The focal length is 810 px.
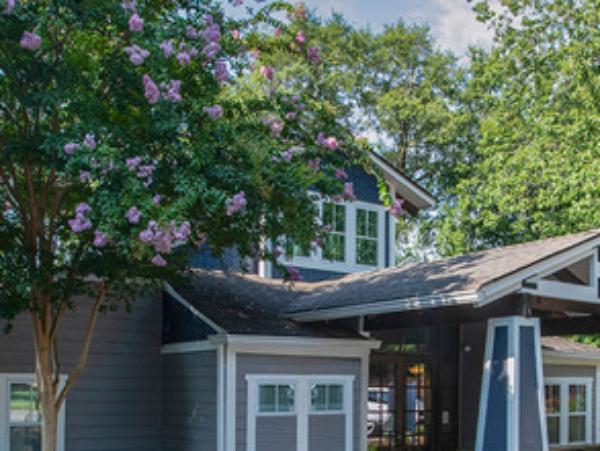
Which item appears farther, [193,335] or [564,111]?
[564,111]

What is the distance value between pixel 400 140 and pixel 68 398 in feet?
73.2

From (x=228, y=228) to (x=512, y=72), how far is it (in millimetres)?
14711

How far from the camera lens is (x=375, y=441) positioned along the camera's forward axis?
511 inches

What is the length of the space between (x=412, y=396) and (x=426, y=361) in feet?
2.15

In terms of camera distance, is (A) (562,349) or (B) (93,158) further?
(A) (562,349)

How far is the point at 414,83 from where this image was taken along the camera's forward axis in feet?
109

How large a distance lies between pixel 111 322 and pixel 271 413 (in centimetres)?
298

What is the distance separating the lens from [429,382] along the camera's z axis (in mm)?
13721

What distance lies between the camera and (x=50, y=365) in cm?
1017

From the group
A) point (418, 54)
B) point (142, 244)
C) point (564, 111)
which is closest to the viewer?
point (142, 244)

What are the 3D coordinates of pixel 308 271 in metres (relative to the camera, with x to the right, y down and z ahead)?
(0.19, 0.90, 15.73)

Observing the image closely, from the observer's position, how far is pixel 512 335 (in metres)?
10.2

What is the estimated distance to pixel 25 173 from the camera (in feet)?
32.4

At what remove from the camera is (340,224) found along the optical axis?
16271 millimetres

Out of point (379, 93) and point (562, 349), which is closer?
point (562, 349)

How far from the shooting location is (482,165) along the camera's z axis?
22726 millimetres

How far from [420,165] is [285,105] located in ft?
74.5

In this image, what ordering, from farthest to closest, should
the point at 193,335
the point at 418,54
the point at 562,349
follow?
1. the point at 418,54
2. the point at 562,349
3. the point at 193,335

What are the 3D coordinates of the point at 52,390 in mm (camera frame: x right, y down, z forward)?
(-2986, 2029, 10251)

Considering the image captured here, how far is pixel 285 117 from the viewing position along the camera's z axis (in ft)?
32.5

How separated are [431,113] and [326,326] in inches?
767

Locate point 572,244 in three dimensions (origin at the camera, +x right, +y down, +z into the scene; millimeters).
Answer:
(3787, 262, 10839)
